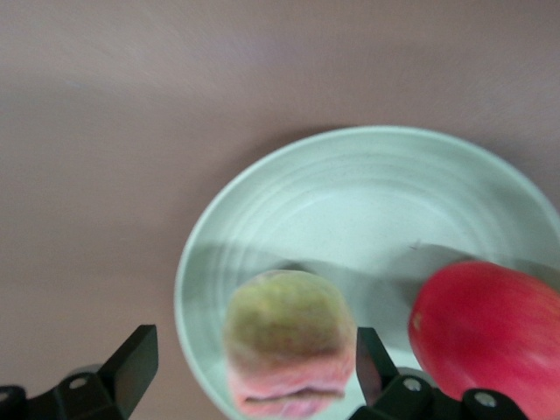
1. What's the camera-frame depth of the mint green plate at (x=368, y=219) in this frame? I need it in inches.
8.0 inches
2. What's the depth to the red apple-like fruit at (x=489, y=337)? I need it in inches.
6.1 inches
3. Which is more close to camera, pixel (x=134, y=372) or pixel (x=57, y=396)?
pixel (x=57, y=396)
